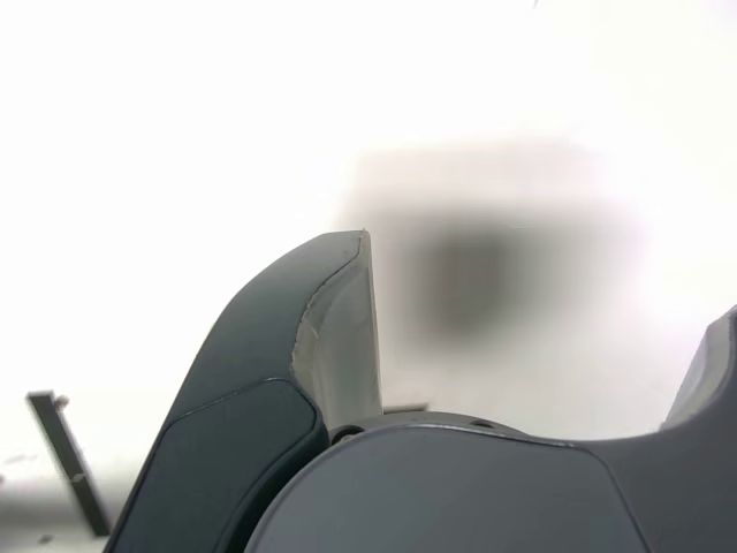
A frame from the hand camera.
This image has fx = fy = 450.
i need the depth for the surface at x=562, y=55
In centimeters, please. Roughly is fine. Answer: Roughly 25 cm
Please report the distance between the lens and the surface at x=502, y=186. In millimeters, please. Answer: Roughly 273 mm
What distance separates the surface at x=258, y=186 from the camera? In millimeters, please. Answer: Roughly 269 mm
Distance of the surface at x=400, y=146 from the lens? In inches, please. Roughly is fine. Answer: Roughly 10 in
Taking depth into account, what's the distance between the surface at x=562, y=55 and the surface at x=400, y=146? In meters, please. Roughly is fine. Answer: Roughly 0.10 m
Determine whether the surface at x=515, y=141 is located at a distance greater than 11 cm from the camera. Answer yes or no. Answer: Yes
